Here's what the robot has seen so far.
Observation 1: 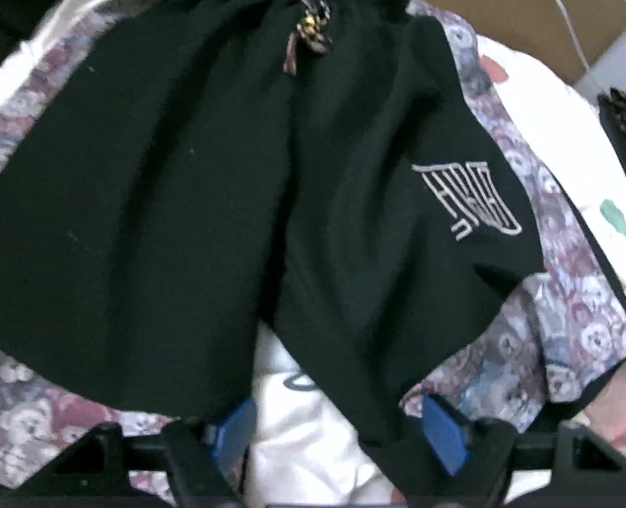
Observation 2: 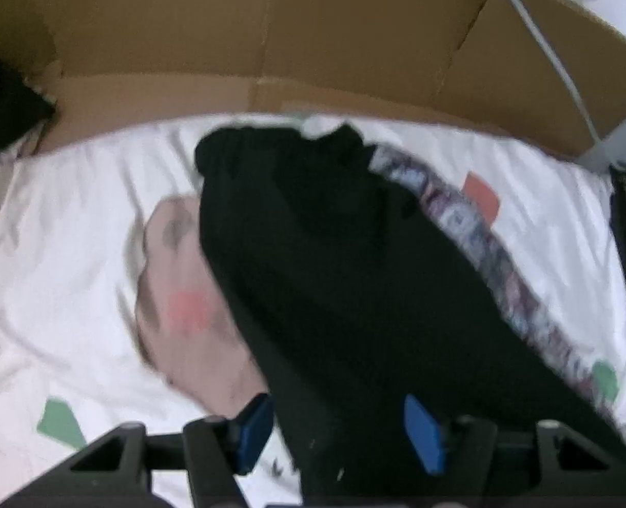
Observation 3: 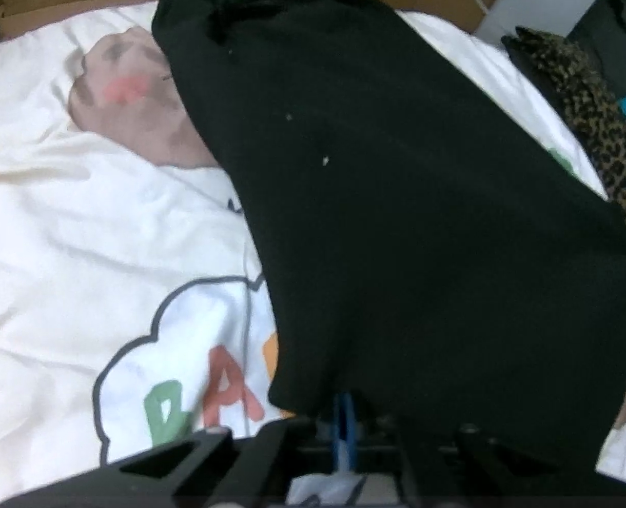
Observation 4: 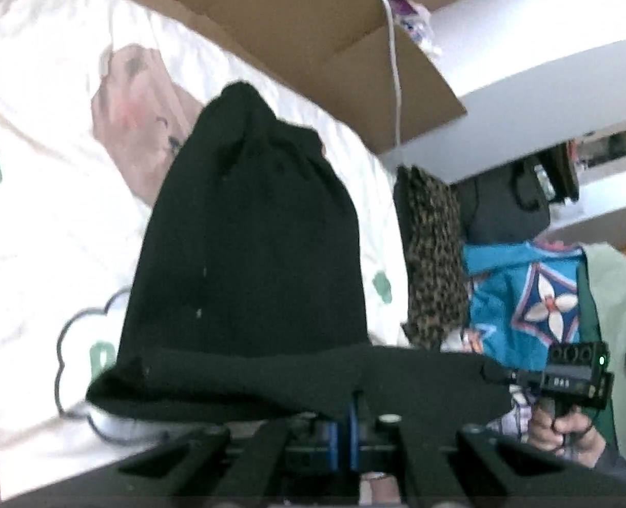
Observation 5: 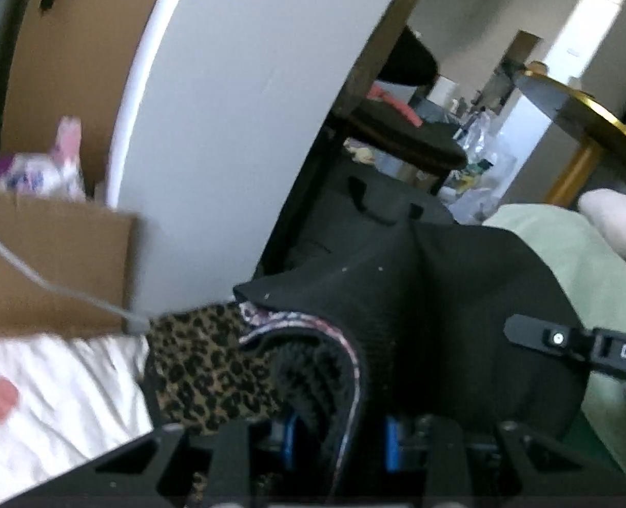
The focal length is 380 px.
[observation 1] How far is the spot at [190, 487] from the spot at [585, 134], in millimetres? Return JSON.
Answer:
{"value_mm": 536}
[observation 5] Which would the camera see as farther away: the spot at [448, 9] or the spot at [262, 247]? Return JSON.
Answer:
{"value": "spot at [448, 9]"}
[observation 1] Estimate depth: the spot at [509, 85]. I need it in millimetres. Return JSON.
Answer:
{"value_mm": 385}
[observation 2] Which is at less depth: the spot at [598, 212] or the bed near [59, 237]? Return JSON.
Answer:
{"value": "bed near [59, 237]"}
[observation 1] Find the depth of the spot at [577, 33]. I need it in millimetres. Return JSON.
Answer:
{"value_mm": 411}
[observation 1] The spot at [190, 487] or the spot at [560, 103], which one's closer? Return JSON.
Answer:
{"value": "spot at [190, 487]"}
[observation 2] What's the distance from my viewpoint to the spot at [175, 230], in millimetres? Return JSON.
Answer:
{"value_mm": 271}
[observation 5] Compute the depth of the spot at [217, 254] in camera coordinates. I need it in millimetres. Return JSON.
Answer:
{"value_mm": 509}
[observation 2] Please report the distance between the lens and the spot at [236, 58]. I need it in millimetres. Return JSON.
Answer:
{"value_mm": 352}
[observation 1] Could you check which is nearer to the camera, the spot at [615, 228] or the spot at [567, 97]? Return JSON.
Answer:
{"value": "spot at [615, 228]"}
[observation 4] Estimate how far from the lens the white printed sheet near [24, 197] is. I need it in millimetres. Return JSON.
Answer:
{"value_mm": 221}
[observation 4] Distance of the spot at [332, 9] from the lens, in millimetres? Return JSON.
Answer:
{"value_mm": 491}
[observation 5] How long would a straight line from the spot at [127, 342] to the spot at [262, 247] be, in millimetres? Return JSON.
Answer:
{"value_mm": 239}
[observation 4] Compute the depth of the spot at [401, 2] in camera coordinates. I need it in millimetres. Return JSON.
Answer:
{"value_mm": 509}
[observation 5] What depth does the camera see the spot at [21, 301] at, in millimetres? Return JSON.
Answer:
{"value_mm": 390}
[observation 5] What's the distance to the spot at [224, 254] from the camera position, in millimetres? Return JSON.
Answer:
{"value_mm": 513}
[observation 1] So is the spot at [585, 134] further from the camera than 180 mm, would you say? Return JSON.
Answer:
{"value": true}
